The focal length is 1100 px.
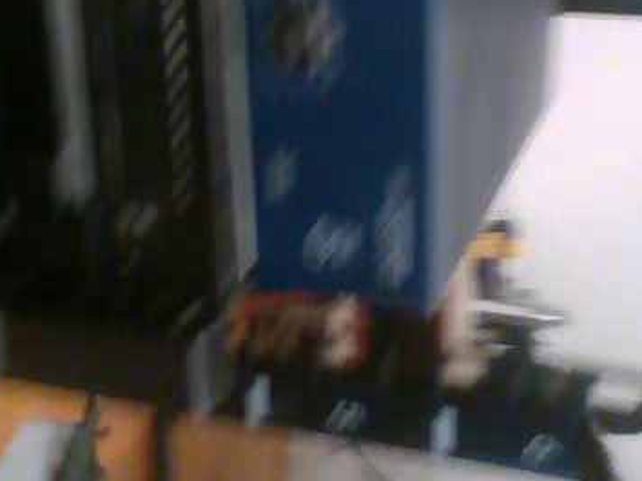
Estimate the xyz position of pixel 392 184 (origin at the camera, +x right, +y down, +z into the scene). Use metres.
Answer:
(0.014, -0.011, 0.210)

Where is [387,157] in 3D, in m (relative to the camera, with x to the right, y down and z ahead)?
(0.013, -0.016, 0.210)

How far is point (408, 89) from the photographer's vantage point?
0.205 meters

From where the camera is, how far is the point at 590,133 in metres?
1.041

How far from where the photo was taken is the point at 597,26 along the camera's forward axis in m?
0.993

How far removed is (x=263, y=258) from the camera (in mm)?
227

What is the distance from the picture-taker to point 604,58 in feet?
3.296

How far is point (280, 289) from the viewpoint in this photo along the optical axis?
0.742 feet

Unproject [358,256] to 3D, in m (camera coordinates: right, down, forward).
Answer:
(0.007, 0.003, 0.217)

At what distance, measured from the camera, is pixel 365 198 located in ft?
0.700

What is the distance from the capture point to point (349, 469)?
4.768 feet

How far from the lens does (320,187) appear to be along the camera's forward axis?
218 mm
